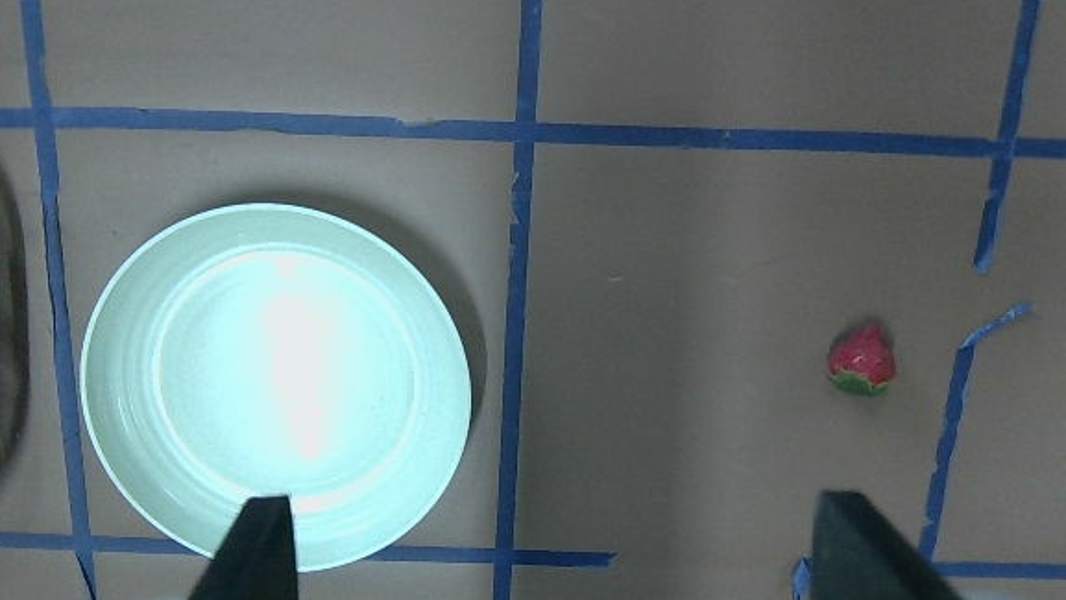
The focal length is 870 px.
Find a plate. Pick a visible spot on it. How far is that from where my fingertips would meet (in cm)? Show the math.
Where the fingertips would meet: pixel (551, 517), depth ≈ 15.9 cm
Plate: pixel (274, 388), depth ≈ 45.7 cm
Ahead = object depth - fingertip depth = 45.7 - 15.9 = 29.8 cm
Right of the fingertips ≈ -12.5 cm
Down from the fingertips ≈ 0.4 cm
Total distance = √(ahead² + right² + down²) = √(29.8² + (-12.5)² + 0.4²) = 32.3 cm
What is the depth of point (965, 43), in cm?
41.5
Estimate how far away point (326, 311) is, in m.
0.444
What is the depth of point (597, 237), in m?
0.441
